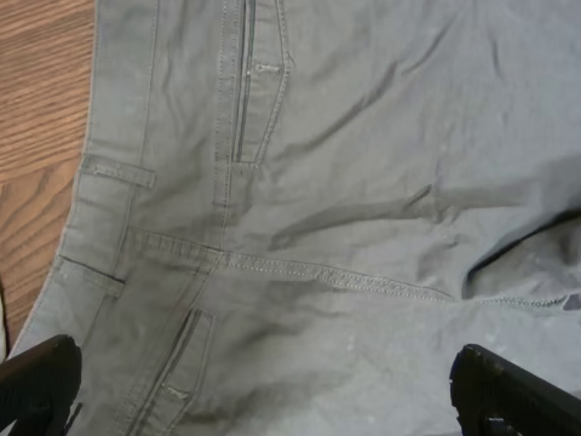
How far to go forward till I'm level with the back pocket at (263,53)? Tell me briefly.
Around 232 mm to go.

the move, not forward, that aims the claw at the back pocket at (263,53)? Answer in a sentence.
I'd say 4 mm to the left and 55 mm up.

